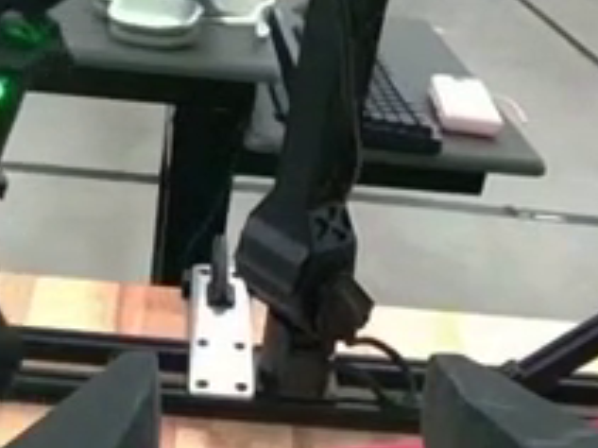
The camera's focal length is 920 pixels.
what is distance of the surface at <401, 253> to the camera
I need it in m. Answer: 2.62
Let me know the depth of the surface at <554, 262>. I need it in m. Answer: 2.70
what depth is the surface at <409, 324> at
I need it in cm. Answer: 83
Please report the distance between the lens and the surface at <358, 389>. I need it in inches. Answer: 29
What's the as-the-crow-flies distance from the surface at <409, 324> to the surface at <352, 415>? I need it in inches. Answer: 6
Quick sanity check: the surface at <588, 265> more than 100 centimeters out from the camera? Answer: yes
